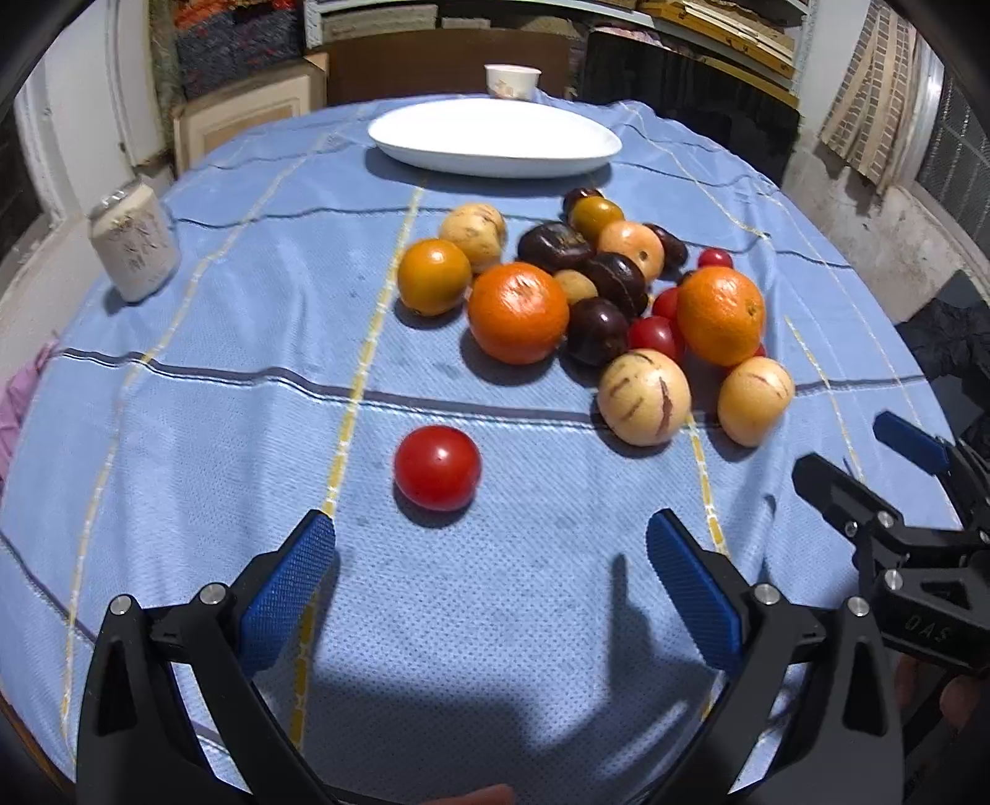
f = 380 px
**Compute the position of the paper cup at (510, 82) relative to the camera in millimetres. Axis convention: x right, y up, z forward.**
(28, 423, 360)

